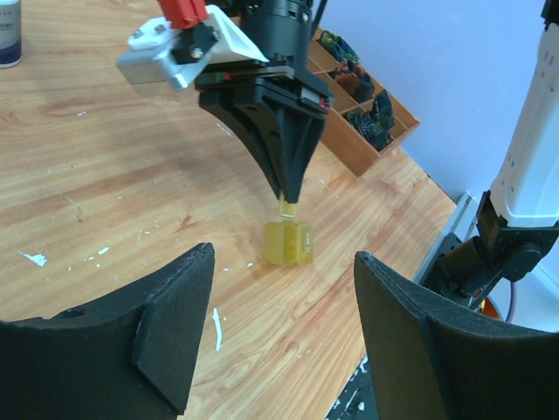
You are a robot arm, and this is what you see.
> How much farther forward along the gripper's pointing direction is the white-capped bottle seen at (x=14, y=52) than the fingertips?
approx. 22.4cm
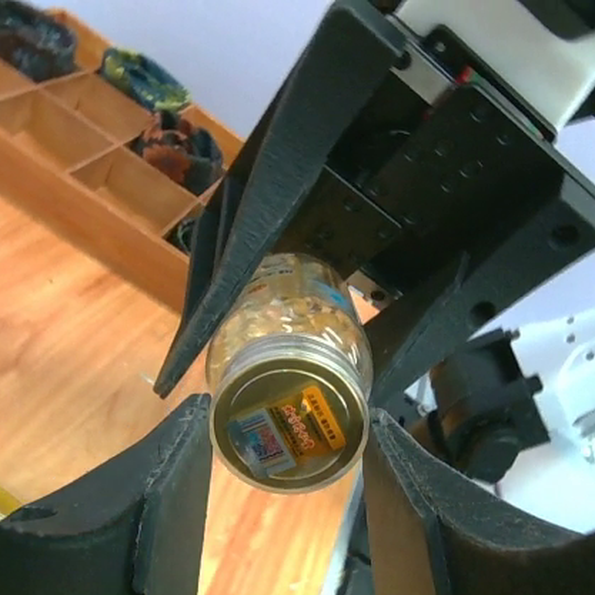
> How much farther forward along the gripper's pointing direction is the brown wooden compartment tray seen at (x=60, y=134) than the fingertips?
approx. 37.3cm
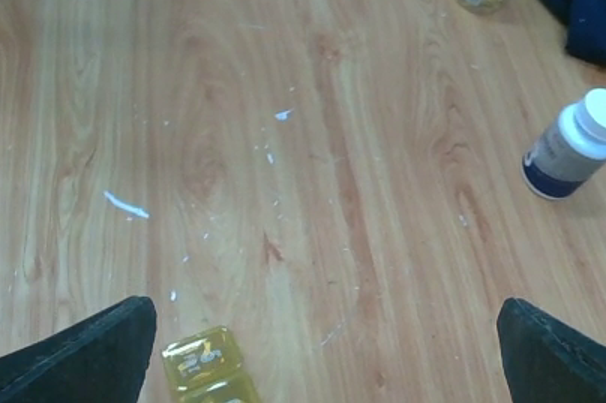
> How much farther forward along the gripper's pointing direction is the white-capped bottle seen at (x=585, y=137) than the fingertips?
approx. 24.5cm
